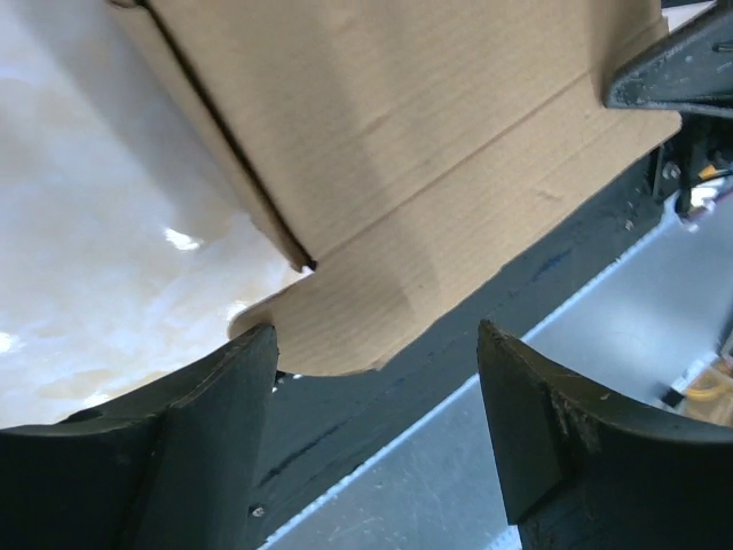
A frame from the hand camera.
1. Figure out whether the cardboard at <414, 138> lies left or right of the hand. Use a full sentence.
Measured against the claw, the cardboard at <414, 138> lies right.
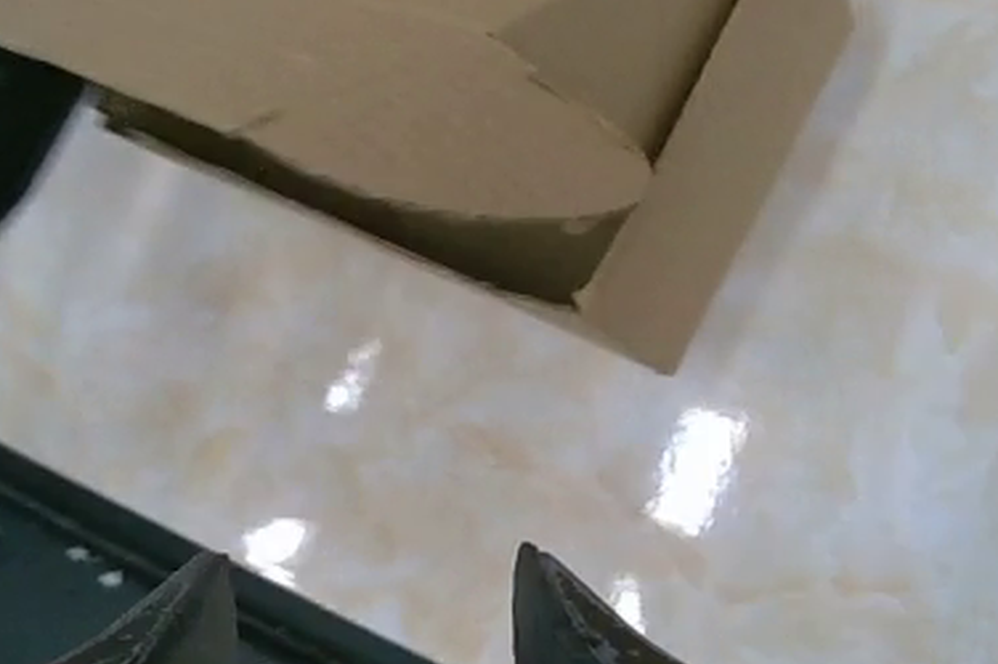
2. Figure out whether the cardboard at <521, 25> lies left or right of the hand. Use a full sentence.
Measured against the claw, the cardboard at <521, 25> lies right.
